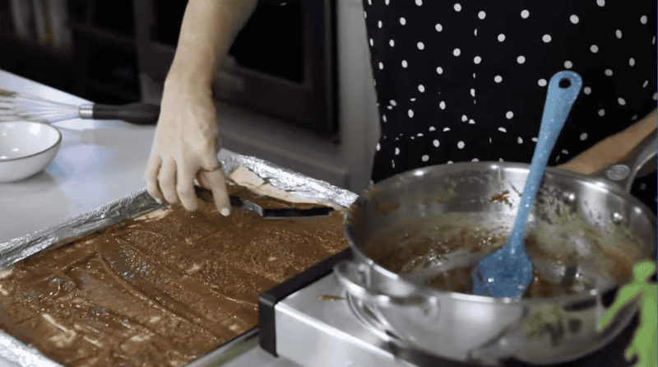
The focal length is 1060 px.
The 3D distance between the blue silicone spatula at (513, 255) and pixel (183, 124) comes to 0.55m.
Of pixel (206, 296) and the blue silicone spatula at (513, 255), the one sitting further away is pixel (206, 296).
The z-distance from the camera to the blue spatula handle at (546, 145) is 1.13m.
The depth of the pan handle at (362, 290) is 0.98m.
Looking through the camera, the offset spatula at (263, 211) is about 1.50m away.
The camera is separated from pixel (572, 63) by 1.49m.
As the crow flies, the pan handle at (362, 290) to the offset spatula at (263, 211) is 0.54m.
